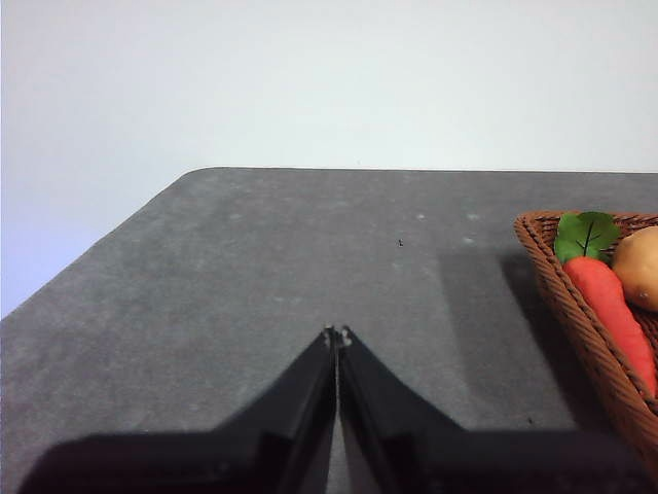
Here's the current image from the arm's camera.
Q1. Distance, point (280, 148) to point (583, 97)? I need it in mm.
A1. 468 mm

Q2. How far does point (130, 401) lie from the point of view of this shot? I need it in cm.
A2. 30.4 cm

